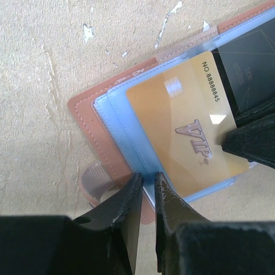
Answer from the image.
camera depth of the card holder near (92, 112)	13.5 cm
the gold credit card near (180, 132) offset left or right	2.1 cm to the right
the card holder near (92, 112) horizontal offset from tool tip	3.3 cm to the left
